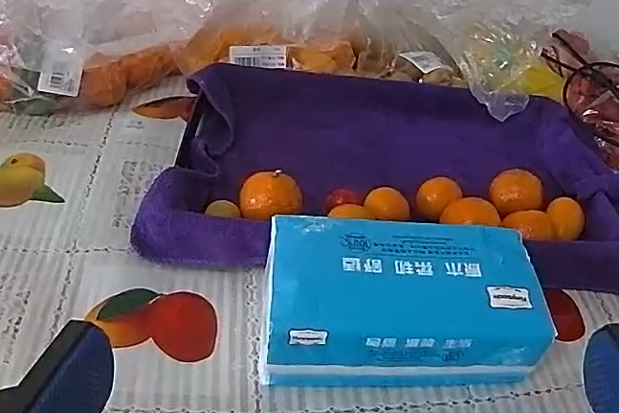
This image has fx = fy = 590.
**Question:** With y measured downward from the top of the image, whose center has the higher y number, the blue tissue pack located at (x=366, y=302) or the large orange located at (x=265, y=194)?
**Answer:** The blue tissue pack.

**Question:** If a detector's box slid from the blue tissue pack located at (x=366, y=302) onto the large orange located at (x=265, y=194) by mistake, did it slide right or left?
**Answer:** Left.

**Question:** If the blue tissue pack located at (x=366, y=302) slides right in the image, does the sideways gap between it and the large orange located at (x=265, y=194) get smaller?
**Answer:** No.

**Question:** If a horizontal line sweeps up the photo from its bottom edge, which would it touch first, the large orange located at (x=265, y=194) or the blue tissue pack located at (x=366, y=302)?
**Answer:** The blue tissue pack.

